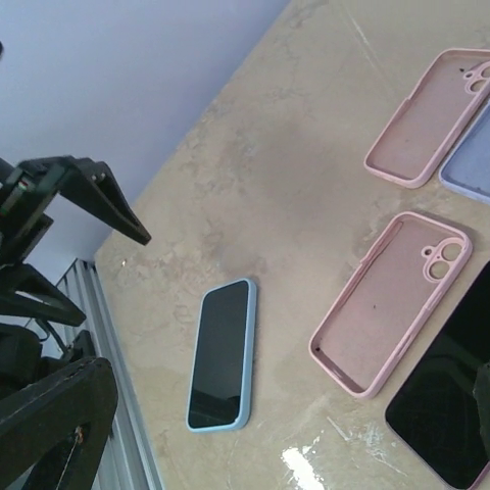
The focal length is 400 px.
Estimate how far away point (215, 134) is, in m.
0.66
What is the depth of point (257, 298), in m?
0.43
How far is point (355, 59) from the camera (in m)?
0.51
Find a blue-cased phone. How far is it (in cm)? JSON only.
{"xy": [219, 352], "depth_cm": 40.7}
